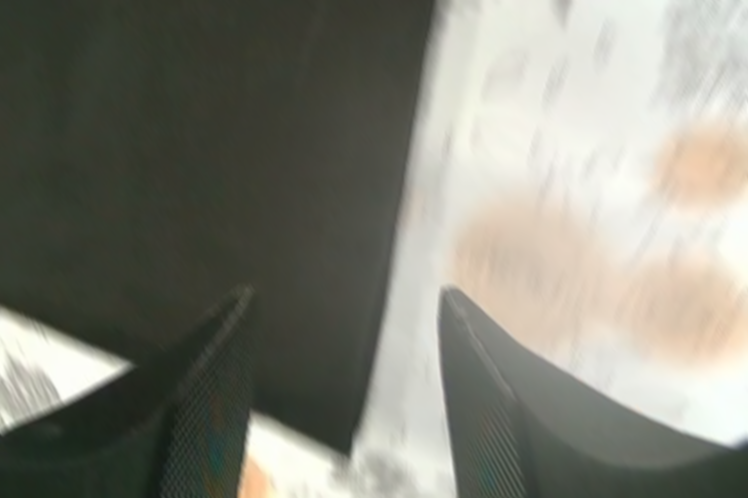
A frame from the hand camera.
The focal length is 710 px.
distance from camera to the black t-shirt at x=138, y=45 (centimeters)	23.3
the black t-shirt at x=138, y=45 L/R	left
